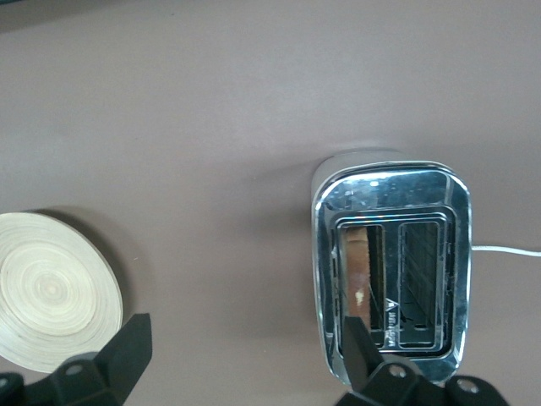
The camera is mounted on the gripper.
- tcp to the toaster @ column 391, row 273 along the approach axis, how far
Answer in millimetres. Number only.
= 163
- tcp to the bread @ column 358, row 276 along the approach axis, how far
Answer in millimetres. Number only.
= 165
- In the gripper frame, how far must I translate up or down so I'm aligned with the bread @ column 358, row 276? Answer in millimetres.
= down 33
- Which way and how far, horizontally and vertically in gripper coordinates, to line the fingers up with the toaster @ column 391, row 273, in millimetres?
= right 133 and down 30
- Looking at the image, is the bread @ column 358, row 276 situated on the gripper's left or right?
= right
